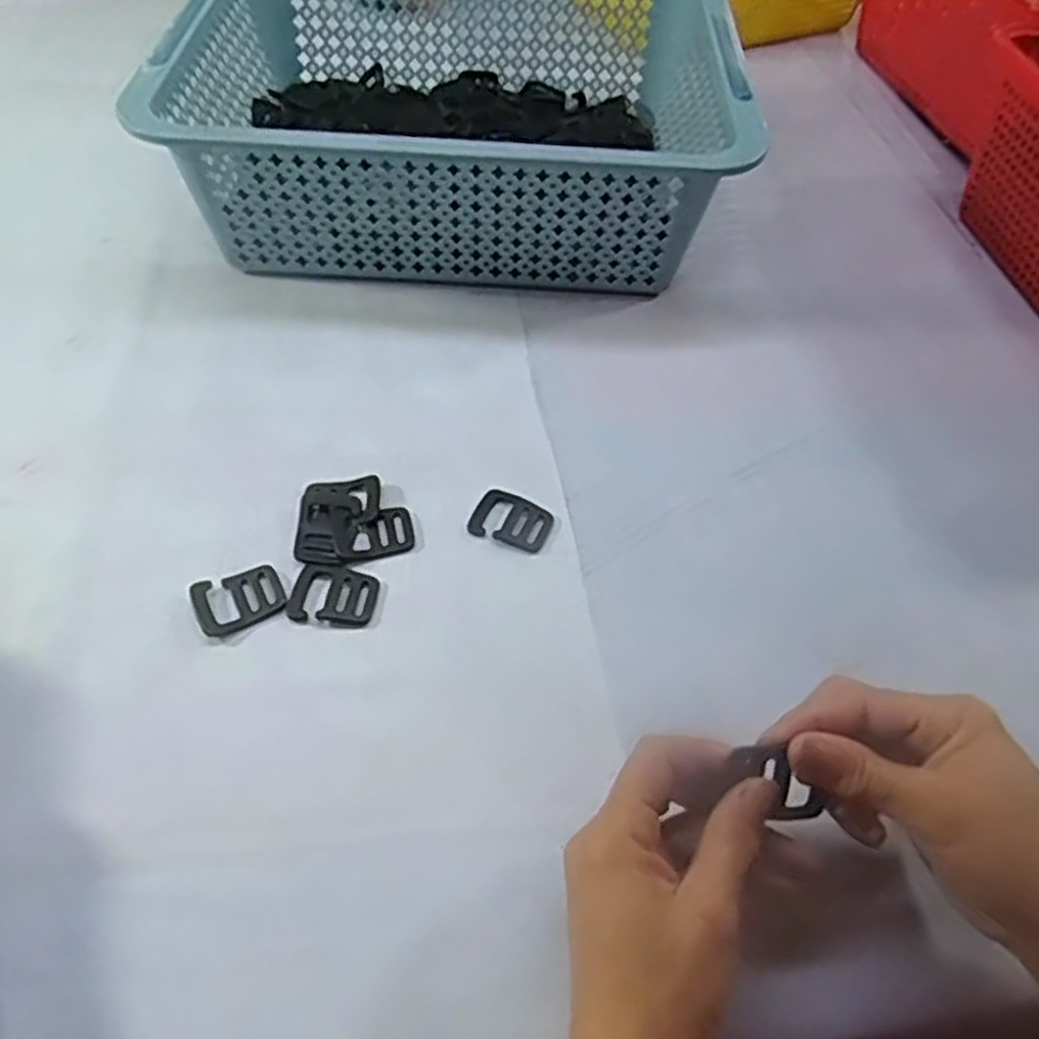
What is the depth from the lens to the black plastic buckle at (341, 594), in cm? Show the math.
Edges: (288, 596), (378, 596)
Actual size parallel to the image plane: about 4.6 cm
Size in pixels = 378 - 288 = 90 px
Focal length: about 800 px
Distance = focal length * actual size / size in pixels = 800 * 4.6 / 90 = 40.9 cm
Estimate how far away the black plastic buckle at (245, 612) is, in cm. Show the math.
Edges: (195, 615), (284, 586)
Actual size parallel to the image plane: about 4.8 cm
Size in pixels = sqrt((284 - 195)^2 + (615 - 586)^2) = 94 px
Distance = focal length * actual size / size in pixels = 800 * 4.8 / 94 = 40.9 cm
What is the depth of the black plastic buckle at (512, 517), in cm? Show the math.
Edges: (474, 508), (551, 533)
Actual size parallel to the image plane: about 4.5 cm
Size in pixels = sqrt((551 - 474)^2 + (533 - 508)^2) = 81 px
Distance = focal length * actual size / size in pixels = 800 * 4.5 / 81 = 44.4 cm
